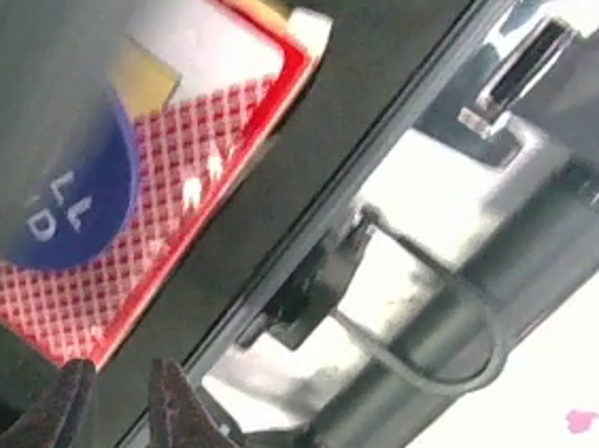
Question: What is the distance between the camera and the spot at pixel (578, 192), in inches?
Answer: 8.0 inches

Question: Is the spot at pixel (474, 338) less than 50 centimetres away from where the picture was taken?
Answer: yes

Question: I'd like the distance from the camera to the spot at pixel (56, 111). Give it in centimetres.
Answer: 17.3 centimetres

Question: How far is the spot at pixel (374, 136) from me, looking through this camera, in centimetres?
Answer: 19.1 centimetres

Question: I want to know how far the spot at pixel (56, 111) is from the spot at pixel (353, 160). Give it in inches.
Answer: 2.6 inches

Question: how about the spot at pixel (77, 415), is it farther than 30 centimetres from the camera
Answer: no

